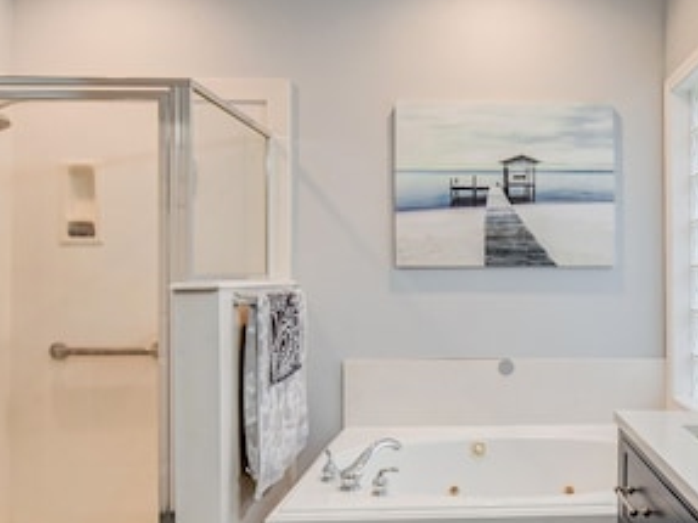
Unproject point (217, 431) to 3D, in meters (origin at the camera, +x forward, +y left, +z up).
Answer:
(2.47, 0.40, -0.56)

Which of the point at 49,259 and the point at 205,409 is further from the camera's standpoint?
the point at 49,259

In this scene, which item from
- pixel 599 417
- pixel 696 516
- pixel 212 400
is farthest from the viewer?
pixel 599 417

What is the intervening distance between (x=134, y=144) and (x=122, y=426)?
106 cm

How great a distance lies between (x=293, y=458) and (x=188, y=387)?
0.62m

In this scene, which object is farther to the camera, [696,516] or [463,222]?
[463,222]

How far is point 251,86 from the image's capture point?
11.1 feet

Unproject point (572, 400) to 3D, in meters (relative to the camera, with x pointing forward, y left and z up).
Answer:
(3.09, -1.00, -0.62)

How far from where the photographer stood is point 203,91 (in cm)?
272

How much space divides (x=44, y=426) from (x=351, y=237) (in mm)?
1432

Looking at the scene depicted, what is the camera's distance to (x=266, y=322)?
265 cm

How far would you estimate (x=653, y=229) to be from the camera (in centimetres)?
307

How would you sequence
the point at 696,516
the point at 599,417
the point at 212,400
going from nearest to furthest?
1. the point at 696,516
2. the point at 212,400
3. the point at 599,417

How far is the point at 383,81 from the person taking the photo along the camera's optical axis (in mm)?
3296

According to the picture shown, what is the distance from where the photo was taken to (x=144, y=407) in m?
2.83

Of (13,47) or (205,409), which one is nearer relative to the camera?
(205,409)

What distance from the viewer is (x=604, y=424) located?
3.05 meters

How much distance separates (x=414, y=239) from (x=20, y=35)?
76.9 inches

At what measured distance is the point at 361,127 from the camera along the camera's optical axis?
10.8 ft

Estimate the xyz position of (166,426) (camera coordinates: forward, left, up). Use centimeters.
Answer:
(254, 57, -55)

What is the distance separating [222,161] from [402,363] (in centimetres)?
113

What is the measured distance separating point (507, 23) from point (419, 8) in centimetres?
40

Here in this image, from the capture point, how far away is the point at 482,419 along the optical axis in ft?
10.3
